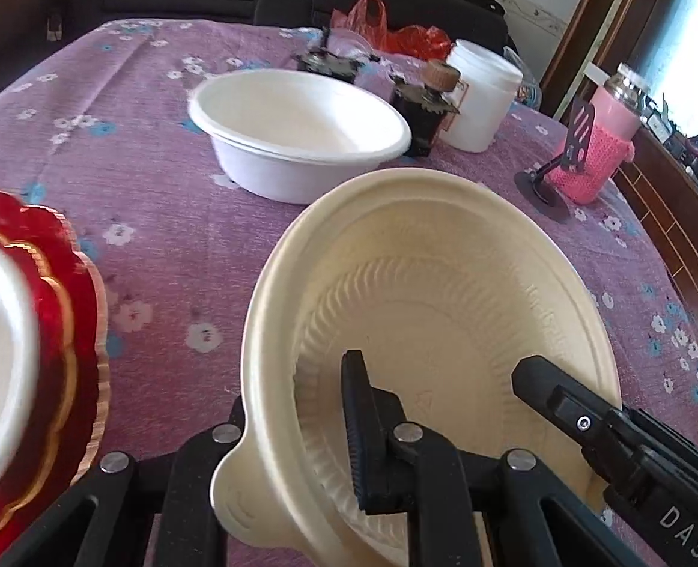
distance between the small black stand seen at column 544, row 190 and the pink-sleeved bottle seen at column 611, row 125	0.121 meters
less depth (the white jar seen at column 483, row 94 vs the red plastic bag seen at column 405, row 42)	the white jar
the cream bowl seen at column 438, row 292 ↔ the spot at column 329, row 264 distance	0.055 meters
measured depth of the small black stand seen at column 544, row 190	0.386 meters
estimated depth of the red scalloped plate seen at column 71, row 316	0.122 meters
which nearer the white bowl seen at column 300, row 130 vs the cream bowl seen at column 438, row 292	the cream bowl
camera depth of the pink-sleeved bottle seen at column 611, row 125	0.317 meters
